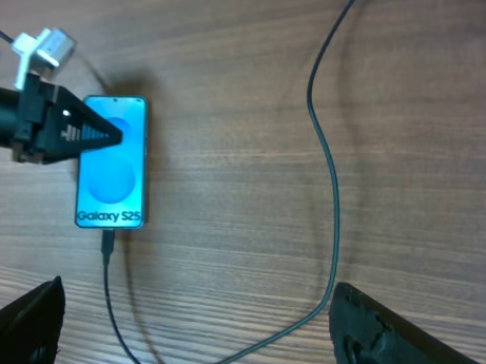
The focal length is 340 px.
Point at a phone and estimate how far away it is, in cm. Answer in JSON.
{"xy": [112, 167], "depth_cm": 35.4}
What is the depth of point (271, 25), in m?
0.348
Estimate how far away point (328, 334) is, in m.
0.272
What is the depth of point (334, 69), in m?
0.315
